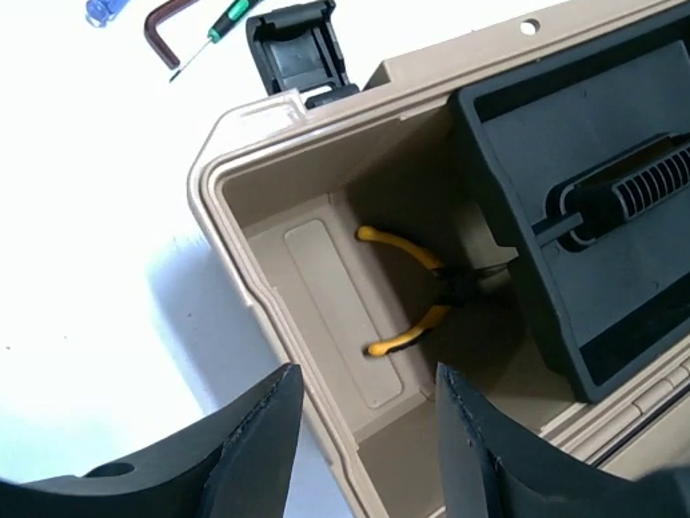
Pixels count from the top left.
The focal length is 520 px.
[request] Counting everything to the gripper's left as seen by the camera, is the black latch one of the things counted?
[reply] Yes.
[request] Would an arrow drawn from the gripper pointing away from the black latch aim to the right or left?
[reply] Right.
